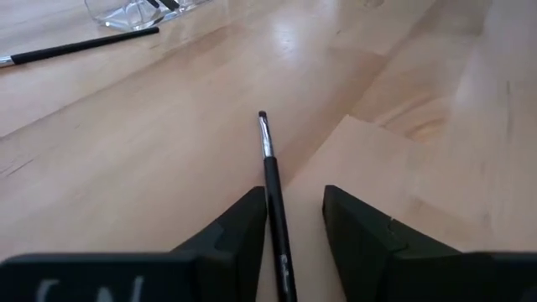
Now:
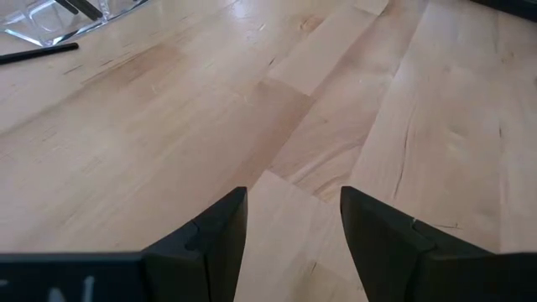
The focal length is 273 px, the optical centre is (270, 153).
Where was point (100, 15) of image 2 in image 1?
[177, 6]
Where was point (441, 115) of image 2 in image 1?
out of view
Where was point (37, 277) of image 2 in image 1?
on the gripper
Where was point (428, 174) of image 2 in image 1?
out of view
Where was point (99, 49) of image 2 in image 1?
[179, 28]
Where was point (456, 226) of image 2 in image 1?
out of view
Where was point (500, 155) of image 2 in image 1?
out of view
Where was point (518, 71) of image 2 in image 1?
out of view
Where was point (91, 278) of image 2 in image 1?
on the gripper
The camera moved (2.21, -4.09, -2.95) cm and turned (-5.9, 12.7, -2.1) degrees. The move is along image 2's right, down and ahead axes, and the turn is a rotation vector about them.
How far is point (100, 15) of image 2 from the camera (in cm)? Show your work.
Match in image 1: (177, 6)
Lens distortion: small
Corrected for the turn = (177, 6) rotated by (5.9, -12.7, 2.1) degrees = (100, -58)
Disparity in y = -58 - 15 = -73 px
Pixels from centre = -58 - 153 = -211 px
Depth = (focal length · move down - pixels from centre · move ahead) / disparity = (273 · (-4.09) - (-211) · (-2.95)) / (-73) = (-1116.57 - 622.45) / (-73) = -1739.02 / (-73) = 23.8 cm
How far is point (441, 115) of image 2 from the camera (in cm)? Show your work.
Match in image 1: out of view, so can't triangulate
Depth by eye ≈ 22.4 cm
